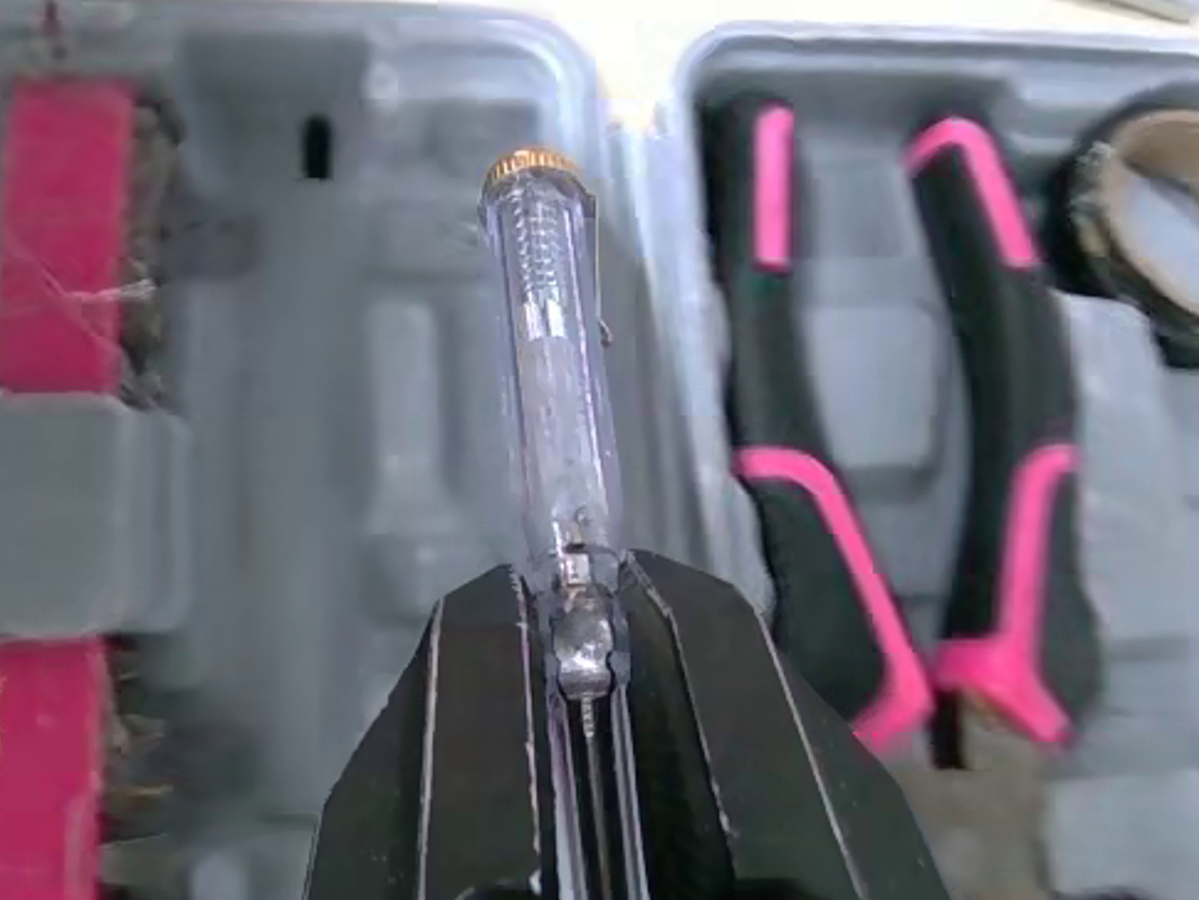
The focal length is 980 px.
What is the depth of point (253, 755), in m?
0.127
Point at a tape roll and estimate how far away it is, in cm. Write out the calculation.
Position in the image: (1173, 181)
Endpoints: (1168, 110), (1168, 359)
Size in the image = 359 - 110 = 249 px
True size: about 4.0 cm
Depth = focal length * true size / size in the image = 980 * 4.0 / 249 = 15.7 cm
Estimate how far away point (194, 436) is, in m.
0.132
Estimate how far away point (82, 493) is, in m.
0.119
